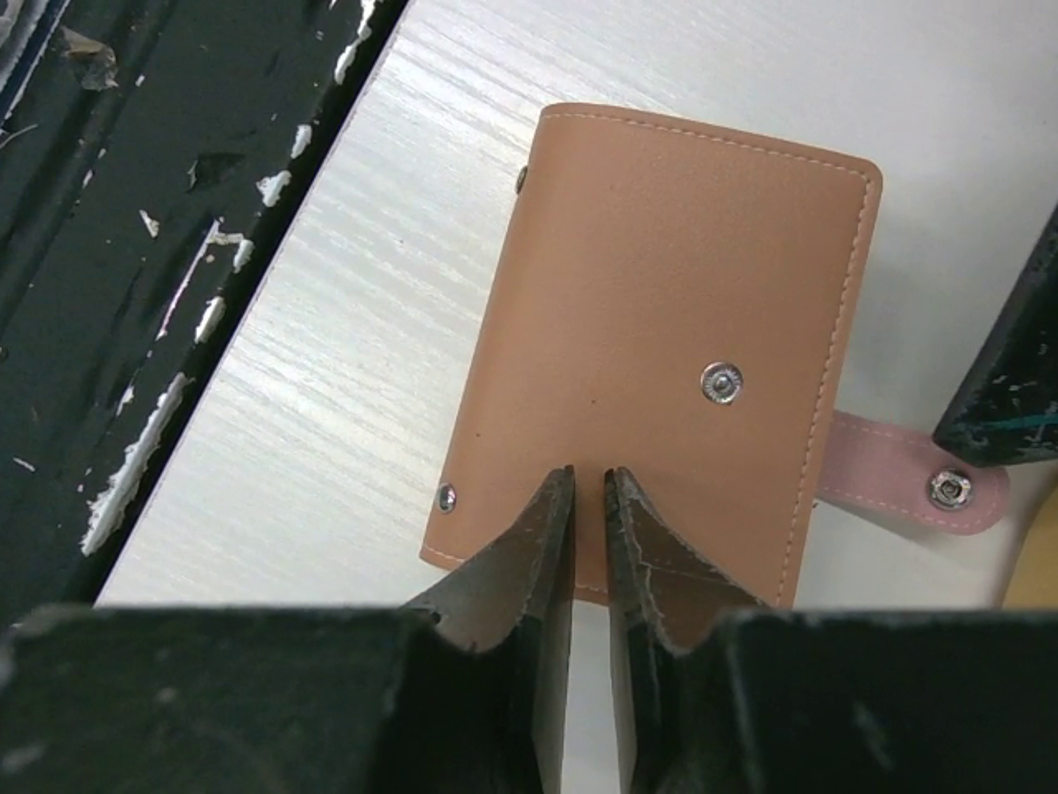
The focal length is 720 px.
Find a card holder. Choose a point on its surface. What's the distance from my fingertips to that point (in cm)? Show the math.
Where the fingertips would meet: pixel (587, 480), depth ≈ 15.0 cm
Card holder: pixel (678, 282), depth ≈ 14.7 cm
Forward = object depth − fingertip depth = 14.7 − 15.0 = -0.3 cm
Right of the fingertips ≈ 1.9 cm
Down from the fingertips ≈ -4.1 cm
Distance = √(forward² + right² + down²) = √((-0.3)² + 1.9² + (-4.1)²) = 4.5 cm
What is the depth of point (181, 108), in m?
0.162
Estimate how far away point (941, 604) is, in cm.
18.2
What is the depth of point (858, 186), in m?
0.145
